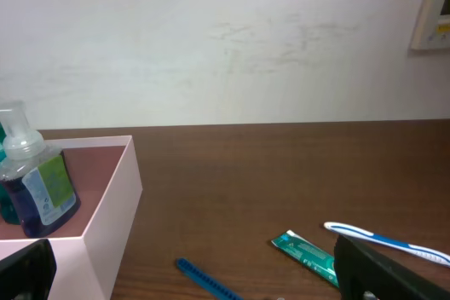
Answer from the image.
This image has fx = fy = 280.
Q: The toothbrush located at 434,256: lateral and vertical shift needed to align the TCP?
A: 24.7cm right; 13.7cm down
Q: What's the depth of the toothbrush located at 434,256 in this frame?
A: 27.5cm
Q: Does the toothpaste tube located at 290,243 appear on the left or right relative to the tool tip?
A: right
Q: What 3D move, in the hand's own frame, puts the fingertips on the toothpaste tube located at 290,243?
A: 11.2cm right; 14.4cm down; 16.1cm forward
